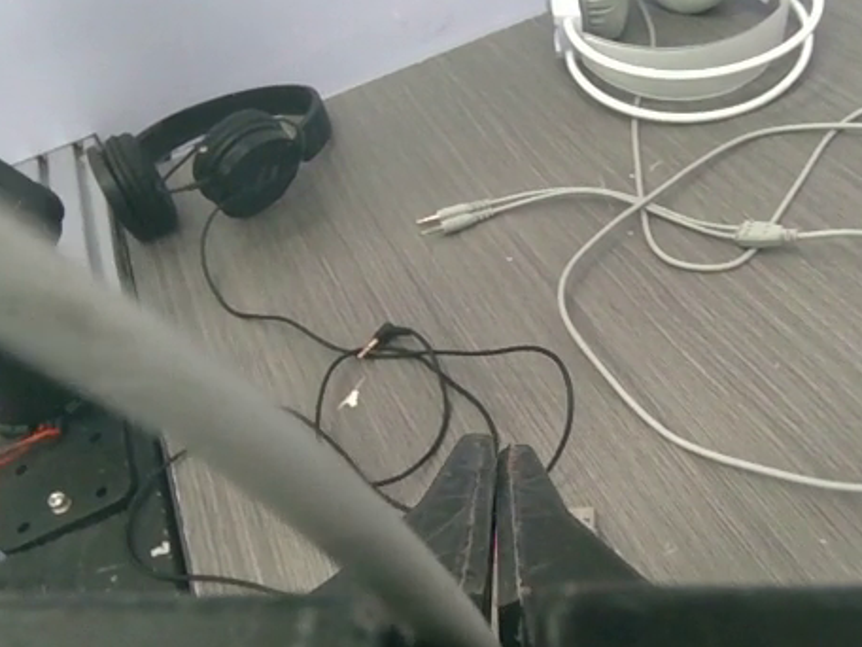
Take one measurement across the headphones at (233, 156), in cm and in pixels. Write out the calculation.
Actual span ≈ 16.0 cm
Edges: (107, 199), (329, 124)
Apparent span = √((329 − 107)² + (199 − 124)²) = 234 px
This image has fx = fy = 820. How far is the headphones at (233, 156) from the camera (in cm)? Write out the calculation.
Depth = focal length × actual span / apparent span = 820 × 16.0 / 234 = 56.1 cm
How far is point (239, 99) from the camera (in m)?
0.645
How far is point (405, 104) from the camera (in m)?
0.630
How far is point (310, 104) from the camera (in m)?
0.622
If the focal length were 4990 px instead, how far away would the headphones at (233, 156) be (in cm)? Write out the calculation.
Depth = focal length × actual span / apparent span = 4990 × 16.0 / 234 = 341.2 cm
